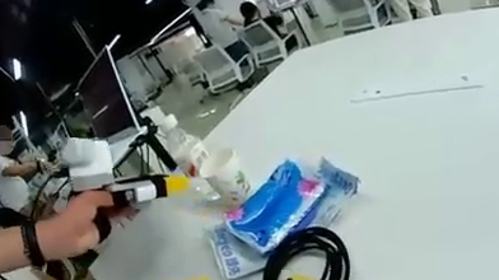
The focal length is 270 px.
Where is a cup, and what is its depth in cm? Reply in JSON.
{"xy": [223, 173], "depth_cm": 41.3}
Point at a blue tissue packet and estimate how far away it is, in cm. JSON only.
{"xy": [299, 199], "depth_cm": 35.2}
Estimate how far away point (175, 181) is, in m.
0.39
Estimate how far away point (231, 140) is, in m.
0.69
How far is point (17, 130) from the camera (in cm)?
322.8
